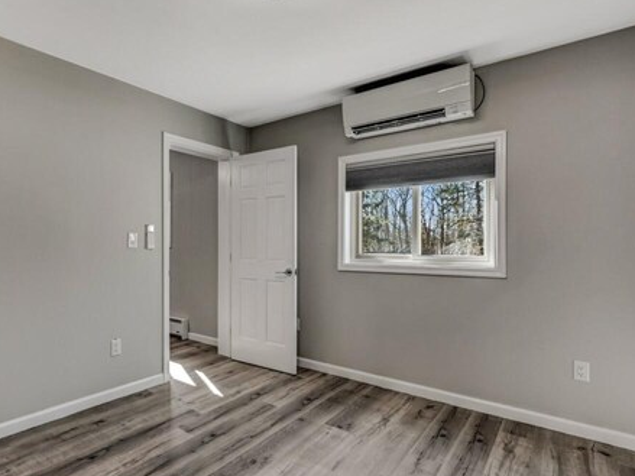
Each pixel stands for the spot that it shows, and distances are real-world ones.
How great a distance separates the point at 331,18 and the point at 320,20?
7 cm

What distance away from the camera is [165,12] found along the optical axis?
6.63 ft

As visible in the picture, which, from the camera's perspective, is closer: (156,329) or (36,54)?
(36,54)

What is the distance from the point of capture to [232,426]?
2.46m

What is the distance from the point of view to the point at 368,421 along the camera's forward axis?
8.67 feet

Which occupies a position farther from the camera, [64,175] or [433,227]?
[433,227]

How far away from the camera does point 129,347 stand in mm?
2875

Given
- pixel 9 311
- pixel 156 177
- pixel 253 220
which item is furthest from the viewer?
pixel 253 220

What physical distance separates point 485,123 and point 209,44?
1954mm

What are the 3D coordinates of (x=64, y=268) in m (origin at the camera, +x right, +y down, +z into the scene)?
(-1.75, 0.21, 2.46)

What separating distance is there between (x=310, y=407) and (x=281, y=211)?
65.7 inches

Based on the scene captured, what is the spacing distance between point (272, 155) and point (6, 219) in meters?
2.14

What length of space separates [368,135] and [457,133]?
69cm

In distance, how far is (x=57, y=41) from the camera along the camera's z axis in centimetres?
224

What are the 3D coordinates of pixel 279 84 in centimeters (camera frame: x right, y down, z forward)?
(-31, -120, 302)

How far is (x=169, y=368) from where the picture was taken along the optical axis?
3.36 meters

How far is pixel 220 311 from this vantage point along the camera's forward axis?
13.0 feet

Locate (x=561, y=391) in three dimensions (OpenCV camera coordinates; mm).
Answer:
(1519, 971, 2625)

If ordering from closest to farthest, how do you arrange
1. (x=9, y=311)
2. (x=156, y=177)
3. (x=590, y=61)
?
(x=9, y=311) → (x=590, y=61) → (x=156, y=177)

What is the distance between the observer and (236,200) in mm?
3825

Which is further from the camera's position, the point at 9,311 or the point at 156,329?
the point at 156,329

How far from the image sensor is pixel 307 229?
3.69m

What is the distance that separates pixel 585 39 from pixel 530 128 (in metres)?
0.56
